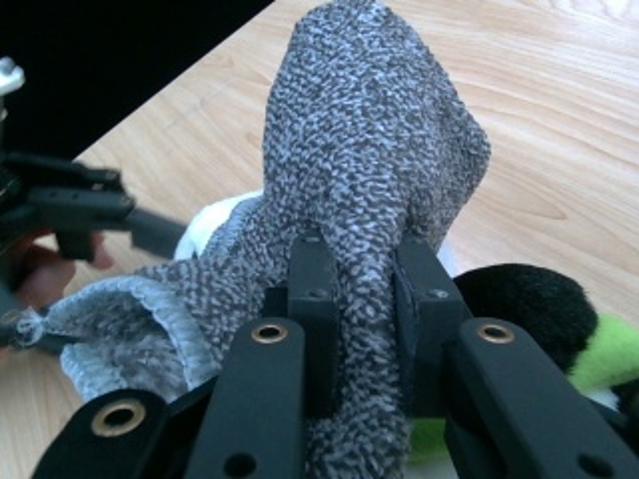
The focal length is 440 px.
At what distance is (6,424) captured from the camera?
11.07 inches

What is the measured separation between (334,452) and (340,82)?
8.8cm

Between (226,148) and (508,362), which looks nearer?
(508,362)

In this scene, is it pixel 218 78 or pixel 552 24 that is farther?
pixel 218 78

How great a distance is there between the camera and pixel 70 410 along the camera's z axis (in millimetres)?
269

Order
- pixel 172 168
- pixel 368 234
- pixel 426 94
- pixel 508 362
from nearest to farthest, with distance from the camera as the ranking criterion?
pixel 508 362 < pixel 368 234 < pixel 426 94 < pixel 172 168

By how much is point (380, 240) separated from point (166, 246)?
0.166 meters

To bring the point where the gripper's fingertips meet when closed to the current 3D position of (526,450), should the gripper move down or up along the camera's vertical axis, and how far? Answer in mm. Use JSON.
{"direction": "down", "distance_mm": 17}

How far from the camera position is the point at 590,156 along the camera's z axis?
24.6 centimetres

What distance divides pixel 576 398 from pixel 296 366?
0.038m

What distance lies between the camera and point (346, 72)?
116 mm

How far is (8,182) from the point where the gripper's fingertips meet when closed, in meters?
0.180

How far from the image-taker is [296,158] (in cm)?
11.1

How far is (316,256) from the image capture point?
90mm

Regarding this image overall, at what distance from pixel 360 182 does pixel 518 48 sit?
288 millimetres

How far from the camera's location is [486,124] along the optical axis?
285mm

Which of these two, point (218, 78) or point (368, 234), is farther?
point (218, 78)

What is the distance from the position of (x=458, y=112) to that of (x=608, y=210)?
5.41 inches

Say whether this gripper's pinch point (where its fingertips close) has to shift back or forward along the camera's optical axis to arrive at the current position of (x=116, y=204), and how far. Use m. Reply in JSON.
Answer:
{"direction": "forward", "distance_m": 0.108}

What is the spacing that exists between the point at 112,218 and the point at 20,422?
0.541 ft

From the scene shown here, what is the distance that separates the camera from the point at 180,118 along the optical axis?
0.417 m

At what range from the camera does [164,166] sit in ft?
1.250

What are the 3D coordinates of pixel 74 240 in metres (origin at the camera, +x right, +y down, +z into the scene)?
(-0.131, 0.000, 0.231)

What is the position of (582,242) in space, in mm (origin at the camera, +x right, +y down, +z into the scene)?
(134, 1, 220)

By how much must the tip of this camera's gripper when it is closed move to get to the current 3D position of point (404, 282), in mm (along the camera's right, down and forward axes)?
(7, 2, -31)

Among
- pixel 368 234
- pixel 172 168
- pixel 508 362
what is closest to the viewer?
pixel 508 362

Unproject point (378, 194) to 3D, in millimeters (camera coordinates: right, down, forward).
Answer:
(13, -10, 95)
